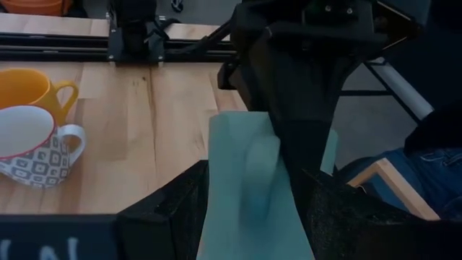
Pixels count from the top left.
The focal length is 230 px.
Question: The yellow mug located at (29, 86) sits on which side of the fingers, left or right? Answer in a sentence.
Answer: Aligning the TCP with the yellow mug located at (29, 86) requires a shift to the left.

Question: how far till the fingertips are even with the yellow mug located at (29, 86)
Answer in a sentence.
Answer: The along-axis distance from the fingertips to the yellow mug located at (29, 86) works out to 27.1 centimeters.

